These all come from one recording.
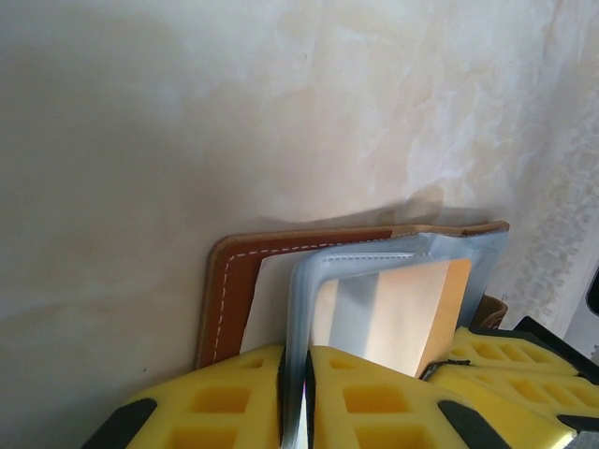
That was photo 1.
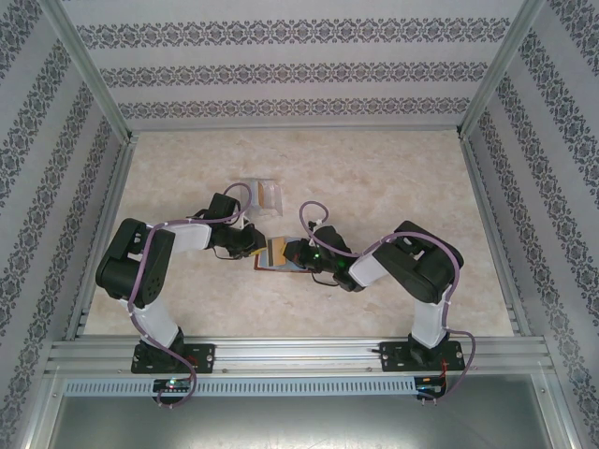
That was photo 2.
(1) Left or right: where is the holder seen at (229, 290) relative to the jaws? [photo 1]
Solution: left
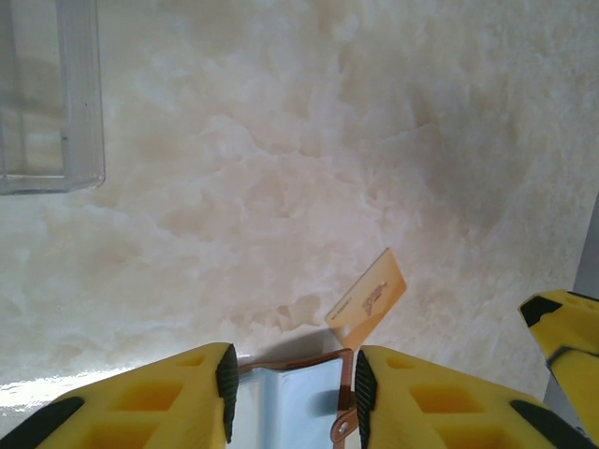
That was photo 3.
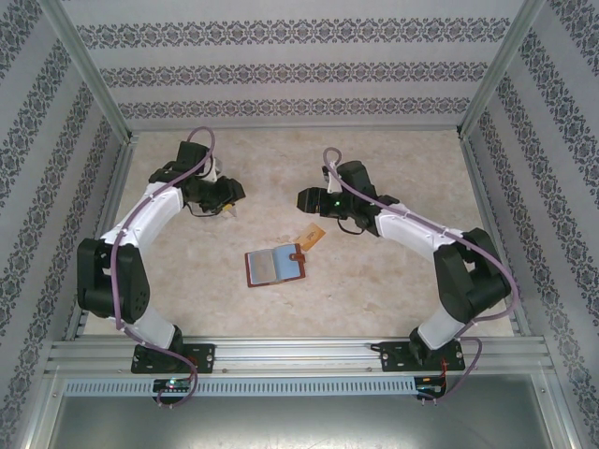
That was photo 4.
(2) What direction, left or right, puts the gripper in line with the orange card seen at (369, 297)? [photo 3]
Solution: right
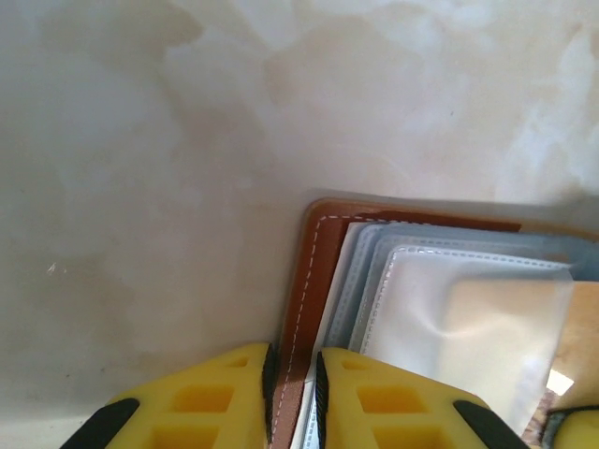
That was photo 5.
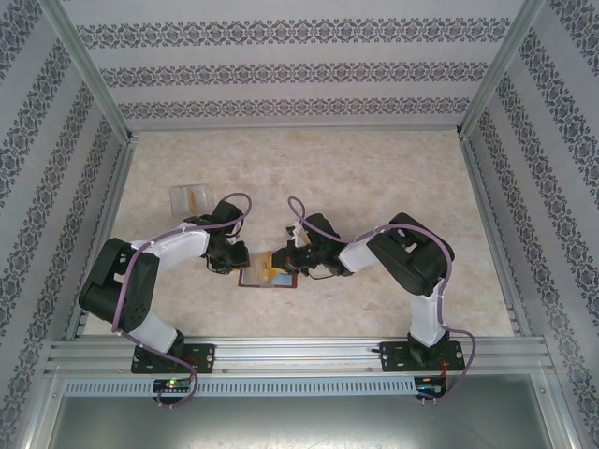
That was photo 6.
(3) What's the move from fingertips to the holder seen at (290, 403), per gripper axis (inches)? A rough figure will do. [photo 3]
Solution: left by 0 inches, down by 6 inches and forward by 4 inches
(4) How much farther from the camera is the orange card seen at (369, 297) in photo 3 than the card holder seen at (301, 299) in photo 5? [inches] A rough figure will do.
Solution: 9 inches
